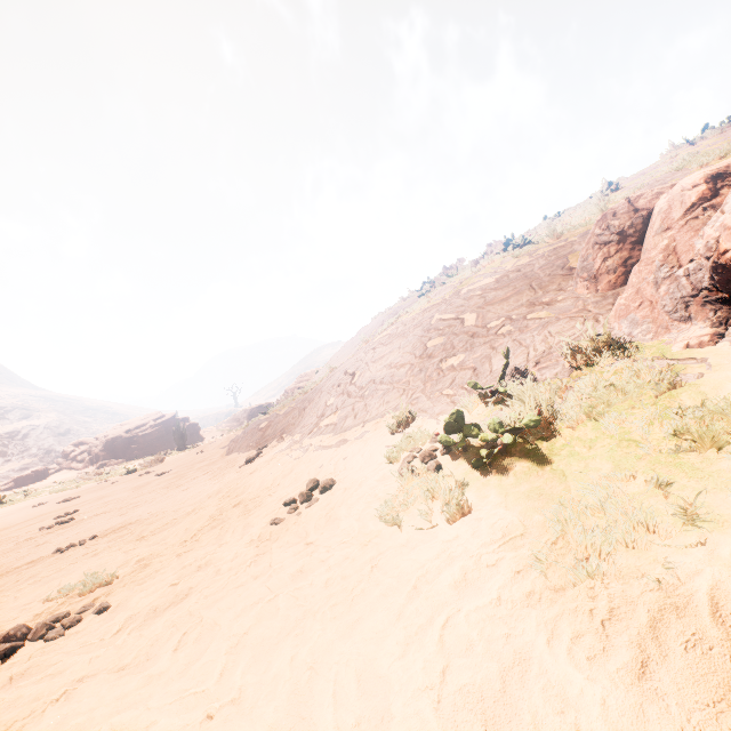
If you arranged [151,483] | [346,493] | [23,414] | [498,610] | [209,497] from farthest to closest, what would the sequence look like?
[23,414], [151,483], [209,497], [346,493], [498,610]

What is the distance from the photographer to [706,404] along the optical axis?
270 centimetres

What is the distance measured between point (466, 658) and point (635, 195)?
6252 millimetres

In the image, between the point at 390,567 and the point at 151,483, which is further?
the point at 151,483

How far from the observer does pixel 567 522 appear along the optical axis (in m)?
2.15

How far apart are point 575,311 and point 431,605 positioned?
4689mm

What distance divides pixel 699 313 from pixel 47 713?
19.3ft

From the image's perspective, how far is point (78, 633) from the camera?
297cm

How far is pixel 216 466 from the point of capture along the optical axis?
11812 millimetres

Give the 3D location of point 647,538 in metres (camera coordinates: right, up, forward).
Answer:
(1.48, -0.91, 1.92)

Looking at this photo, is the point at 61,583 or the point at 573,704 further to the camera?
the point at 61,583

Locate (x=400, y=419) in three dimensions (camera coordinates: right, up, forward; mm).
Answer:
(513, -798, 5379)

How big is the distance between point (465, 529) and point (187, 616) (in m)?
2.19

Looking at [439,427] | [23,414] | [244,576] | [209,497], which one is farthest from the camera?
[23,414]

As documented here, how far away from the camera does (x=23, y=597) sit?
13.5 ft

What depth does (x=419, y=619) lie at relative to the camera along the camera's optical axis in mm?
1973

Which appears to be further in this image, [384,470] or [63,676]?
[384,470]

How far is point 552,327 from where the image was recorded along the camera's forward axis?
17.3 feet

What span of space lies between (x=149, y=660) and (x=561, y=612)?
8.32 ft

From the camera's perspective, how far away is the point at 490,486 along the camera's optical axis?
3.01 m

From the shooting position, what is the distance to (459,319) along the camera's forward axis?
755 centimetres

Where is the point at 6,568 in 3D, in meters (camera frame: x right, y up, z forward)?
(-5.60, -3.16, 5.70)

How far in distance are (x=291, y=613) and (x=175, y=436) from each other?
3391cm
